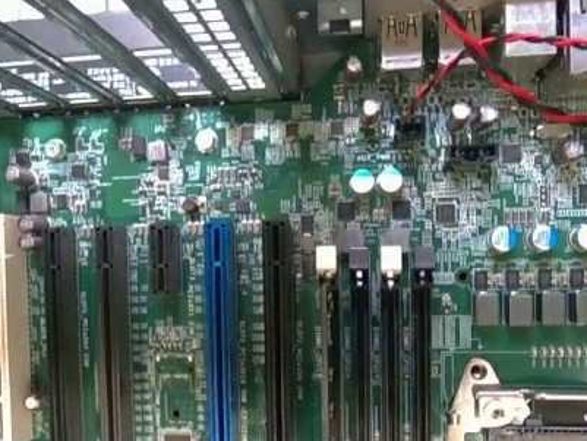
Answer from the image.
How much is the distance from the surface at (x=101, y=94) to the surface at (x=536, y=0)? Around 0.141 meters
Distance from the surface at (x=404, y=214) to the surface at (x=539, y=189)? Around 0.045 meters
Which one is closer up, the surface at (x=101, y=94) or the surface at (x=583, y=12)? The surface at (x=583, y=12)
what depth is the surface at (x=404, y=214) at Around 0.201 meters
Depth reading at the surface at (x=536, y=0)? Around 0.172 meters
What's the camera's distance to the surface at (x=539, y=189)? Around 0.197 meters
